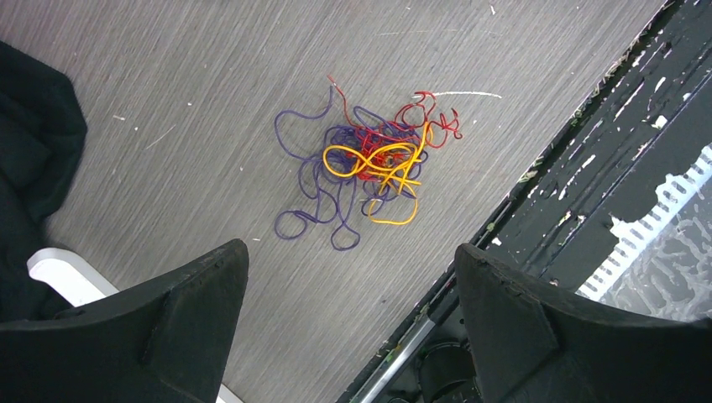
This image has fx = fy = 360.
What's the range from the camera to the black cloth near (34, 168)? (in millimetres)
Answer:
306
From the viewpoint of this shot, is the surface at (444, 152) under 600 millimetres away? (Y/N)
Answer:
Y
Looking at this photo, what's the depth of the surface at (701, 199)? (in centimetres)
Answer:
33.6
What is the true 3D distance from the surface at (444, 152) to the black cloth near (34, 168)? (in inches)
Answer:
14.1
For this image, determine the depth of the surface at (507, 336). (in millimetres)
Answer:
97
